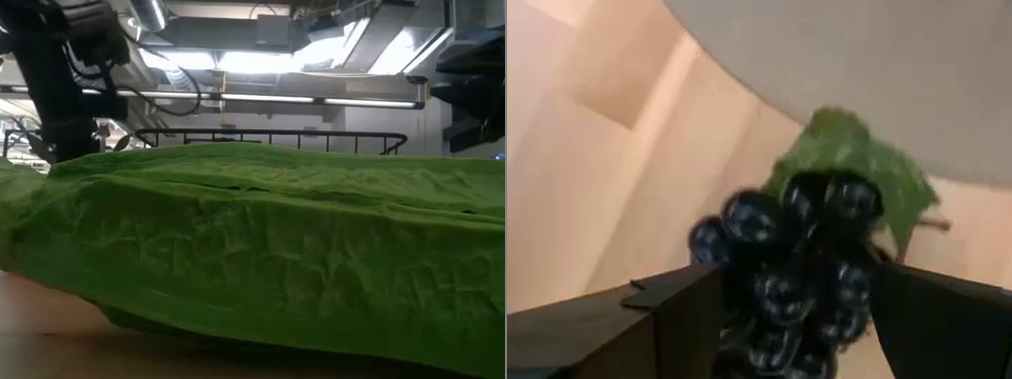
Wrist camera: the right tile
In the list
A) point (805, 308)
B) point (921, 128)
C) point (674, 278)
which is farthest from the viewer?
point (921, 128)

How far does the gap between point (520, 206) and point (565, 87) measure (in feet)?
0.19

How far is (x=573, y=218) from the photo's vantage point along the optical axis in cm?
20.3

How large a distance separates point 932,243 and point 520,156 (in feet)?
0.61

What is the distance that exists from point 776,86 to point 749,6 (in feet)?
0.12

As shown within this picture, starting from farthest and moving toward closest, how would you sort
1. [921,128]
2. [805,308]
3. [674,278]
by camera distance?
[921,128] → [805,308] → [674,278]

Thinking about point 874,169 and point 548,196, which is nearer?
point 874,169

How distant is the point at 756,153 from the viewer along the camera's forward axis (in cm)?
19.1

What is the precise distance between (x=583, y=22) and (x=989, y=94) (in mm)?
180

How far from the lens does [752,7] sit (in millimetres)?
198

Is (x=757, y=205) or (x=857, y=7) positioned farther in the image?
(x=857, y=7)

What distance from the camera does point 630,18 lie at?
208 mm

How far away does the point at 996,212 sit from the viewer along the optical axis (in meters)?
0.17

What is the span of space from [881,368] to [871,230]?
2.85 inches

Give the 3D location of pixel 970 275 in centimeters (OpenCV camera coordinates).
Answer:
(8.0, 3.3, 17.1)

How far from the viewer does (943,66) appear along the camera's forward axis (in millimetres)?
183

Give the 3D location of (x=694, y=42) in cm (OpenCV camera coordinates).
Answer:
(-2.9, -6.4, 20.2)

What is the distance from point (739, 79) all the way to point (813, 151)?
72 millimetres

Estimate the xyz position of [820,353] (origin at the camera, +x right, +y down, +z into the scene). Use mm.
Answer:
(18, 48, 132)

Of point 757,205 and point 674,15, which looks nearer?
point 757,205

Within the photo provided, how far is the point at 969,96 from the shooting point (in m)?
0.18

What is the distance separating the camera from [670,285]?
0.08m

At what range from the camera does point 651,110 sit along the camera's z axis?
20.2 cm
